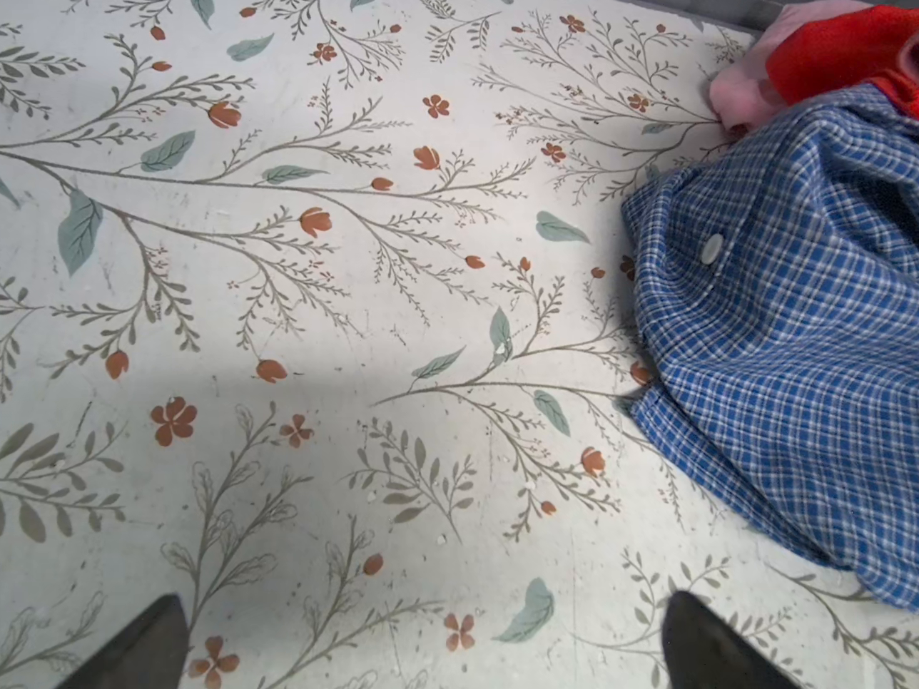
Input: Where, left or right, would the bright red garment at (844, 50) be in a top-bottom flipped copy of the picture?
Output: Right
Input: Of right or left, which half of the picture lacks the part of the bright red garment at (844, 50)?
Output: Left
